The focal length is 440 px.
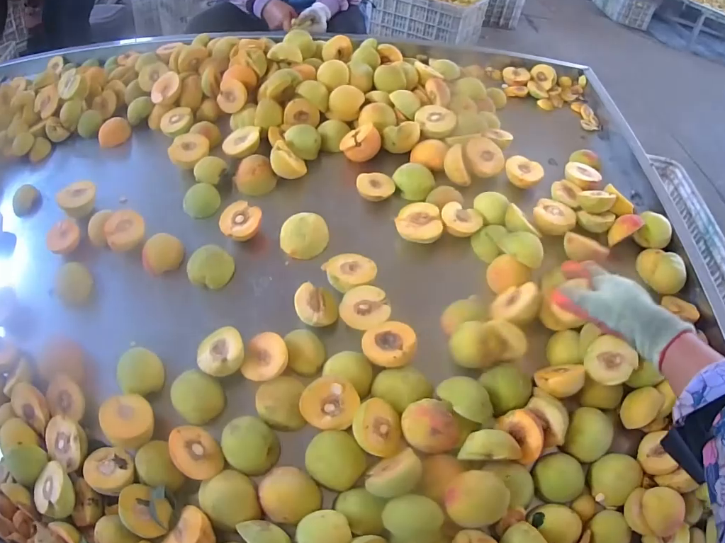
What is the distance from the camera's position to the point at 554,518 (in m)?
0.342

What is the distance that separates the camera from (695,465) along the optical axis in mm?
287

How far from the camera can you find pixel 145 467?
0.369 m

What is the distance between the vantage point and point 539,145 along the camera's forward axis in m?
0.727

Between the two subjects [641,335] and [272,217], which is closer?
[641,335]

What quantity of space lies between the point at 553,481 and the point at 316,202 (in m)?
0.487

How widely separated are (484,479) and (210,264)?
1.283ft

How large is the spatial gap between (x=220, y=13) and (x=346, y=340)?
93.3 cm

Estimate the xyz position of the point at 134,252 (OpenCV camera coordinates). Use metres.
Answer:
(-0.319, -0.018, 0.541)

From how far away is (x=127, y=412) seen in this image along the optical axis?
0.385 m

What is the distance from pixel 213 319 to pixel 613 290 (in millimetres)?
463

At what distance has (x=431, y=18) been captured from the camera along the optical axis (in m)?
1.637

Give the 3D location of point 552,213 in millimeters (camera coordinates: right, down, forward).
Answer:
(269, -82, 573)

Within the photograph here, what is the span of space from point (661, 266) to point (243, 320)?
0.572 meters

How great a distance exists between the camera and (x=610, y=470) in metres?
0.368

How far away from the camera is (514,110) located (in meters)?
0.807

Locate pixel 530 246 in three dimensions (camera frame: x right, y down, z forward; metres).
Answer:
(0.202, -0.029, 0.497)

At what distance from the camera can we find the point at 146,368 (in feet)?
1.400

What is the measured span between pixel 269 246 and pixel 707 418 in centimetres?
54.9
